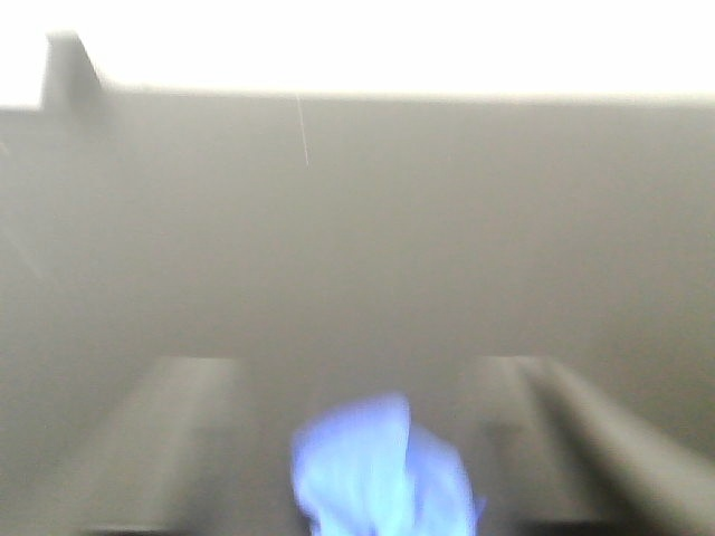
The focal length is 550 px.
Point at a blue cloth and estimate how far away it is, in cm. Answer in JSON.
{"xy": [373, 475], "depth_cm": 33.1}
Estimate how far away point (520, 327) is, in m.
0.428
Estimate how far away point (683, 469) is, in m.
0.075
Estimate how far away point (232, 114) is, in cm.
67.1
